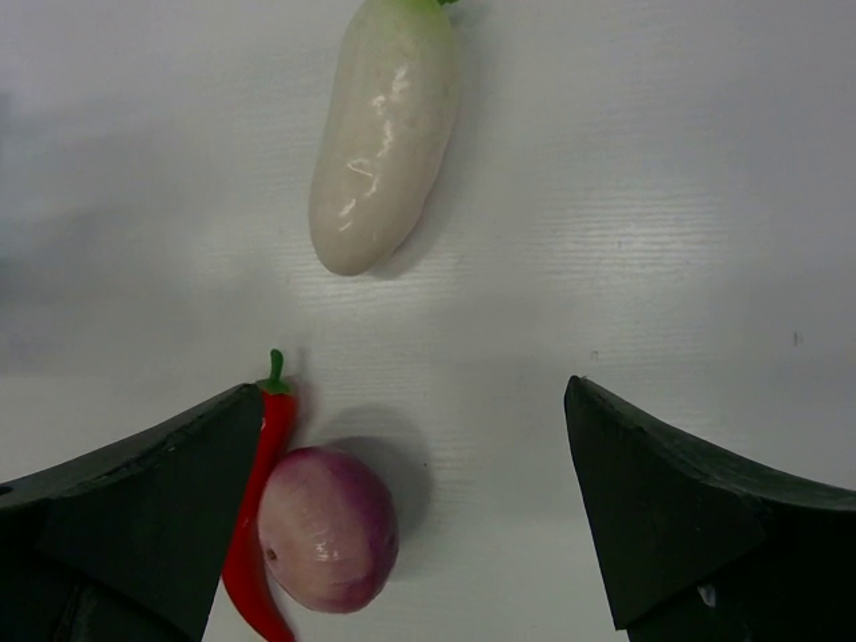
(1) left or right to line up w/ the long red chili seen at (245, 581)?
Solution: left
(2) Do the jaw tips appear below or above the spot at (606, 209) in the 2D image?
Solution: below
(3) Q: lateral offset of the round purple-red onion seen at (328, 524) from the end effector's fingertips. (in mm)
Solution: left: 39
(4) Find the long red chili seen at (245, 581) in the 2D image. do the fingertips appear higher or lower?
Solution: higher
